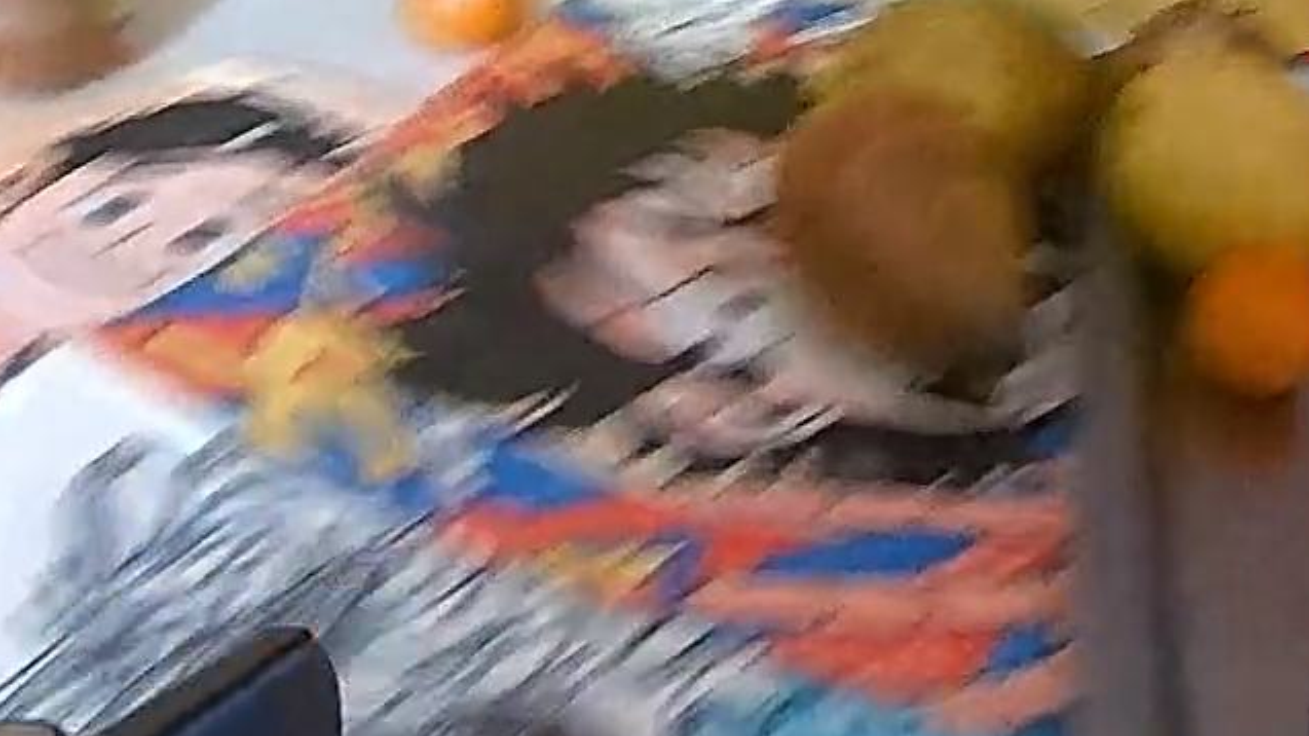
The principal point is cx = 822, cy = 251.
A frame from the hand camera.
Relative to the camera, what is the 3D location of the kiwi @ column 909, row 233? Give three values in mm along the axes x right, y down, z forward. (17, -8, 300)
